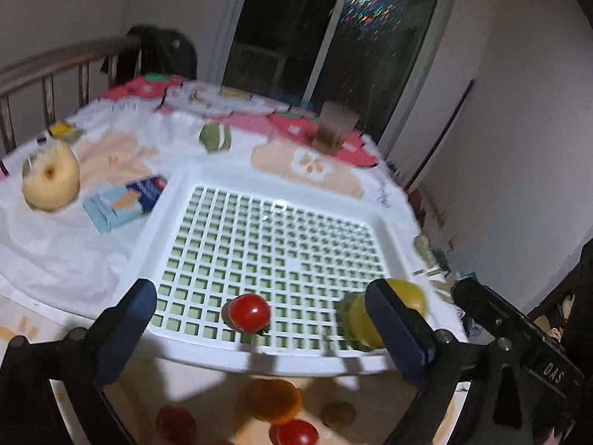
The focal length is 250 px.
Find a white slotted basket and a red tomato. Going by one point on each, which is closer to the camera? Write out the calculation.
White slotted basket: at (182, 188), depth ≈ 30.3 cm
Red tomato: at (250, 312), depth ≈ 18.9 cm
Compare the depths: 18.9 < 30.3
Closer to the camera: red tomato
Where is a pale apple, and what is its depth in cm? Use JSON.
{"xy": [51, 181], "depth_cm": 21.5}
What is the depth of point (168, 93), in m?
0.627
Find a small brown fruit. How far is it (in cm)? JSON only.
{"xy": [338, 413], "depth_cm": 15.1}
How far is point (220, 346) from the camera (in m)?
0.184
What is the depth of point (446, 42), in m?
1.210
